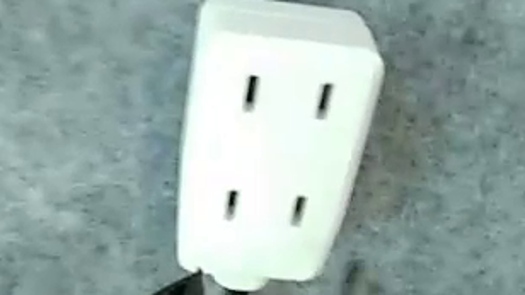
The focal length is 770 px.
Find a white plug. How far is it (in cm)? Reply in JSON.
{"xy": [285, 77], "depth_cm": 11.6}
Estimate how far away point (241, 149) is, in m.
0.12
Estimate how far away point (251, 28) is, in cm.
11.6
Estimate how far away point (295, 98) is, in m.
0.12
